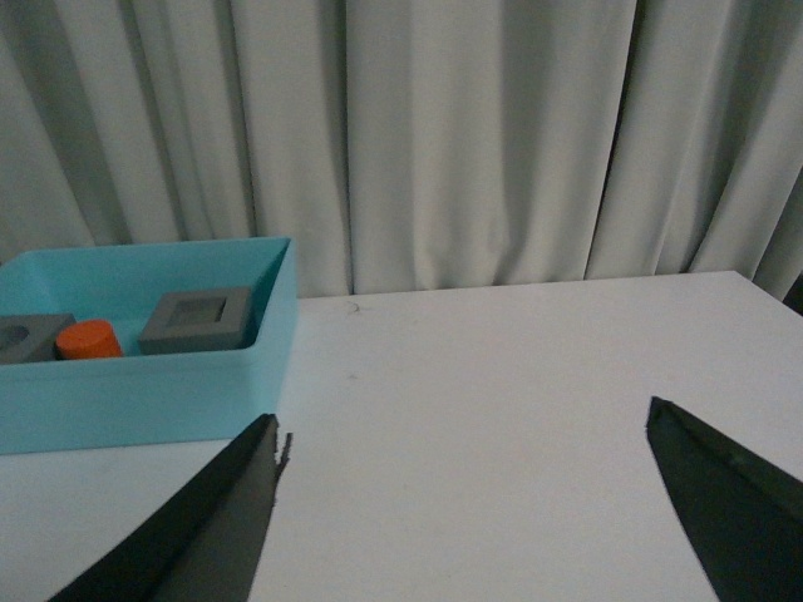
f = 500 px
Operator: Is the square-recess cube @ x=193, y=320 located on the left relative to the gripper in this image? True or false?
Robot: true
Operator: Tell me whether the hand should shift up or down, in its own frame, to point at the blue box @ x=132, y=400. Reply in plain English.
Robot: In the tool frame, pointing straight at the blue box @ x=132, y=400 requires the gripper to move down.
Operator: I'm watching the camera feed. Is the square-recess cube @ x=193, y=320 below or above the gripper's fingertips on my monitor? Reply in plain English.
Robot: The square-recess cube @ x=193, y=320 appears above the gripper's fingertips in the picture.
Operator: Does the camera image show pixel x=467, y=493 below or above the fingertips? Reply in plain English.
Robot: Pixel x=467, y=493 appears below the fingertips in the camera image.
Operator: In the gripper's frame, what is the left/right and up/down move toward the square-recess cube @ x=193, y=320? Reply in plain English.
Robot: The gripper should go 21.0 cm to the left and 18.1 cm down.
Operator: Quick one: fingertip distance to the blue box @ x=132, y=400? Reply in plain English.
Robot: Close to 39.5 cm.
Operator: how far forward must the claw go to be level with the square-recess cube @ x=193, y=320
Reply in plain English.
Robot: Close to 33.2 cm.
